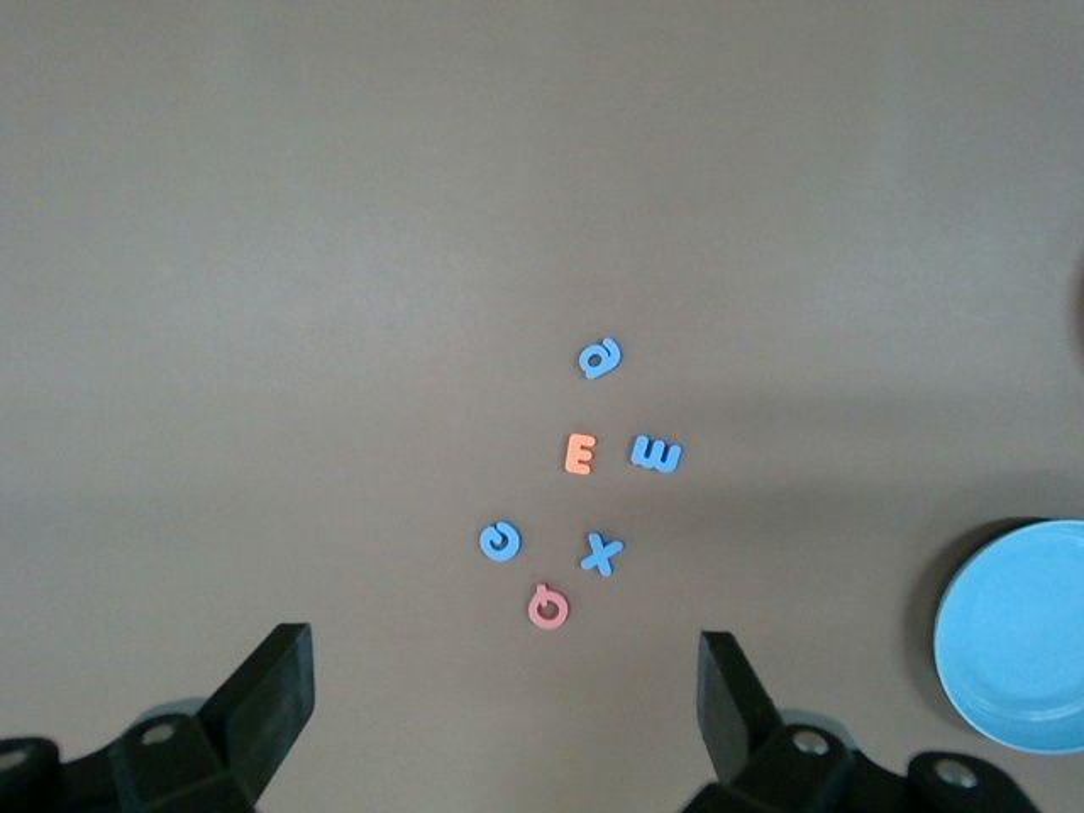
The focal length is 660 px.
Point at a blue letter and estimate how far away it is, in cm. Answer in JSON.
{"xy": [661, 456], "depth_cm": 53.6}
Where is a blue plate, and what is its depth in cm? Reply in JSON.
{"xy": [1010, 617], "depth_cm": 54.8}
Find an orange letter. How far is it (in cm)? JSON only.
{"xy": [581, 444], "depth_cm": 53.4}
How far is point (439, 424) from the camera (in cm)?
54.1
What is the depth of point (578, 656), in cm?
56.1
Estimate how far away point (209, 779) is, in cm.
10.3
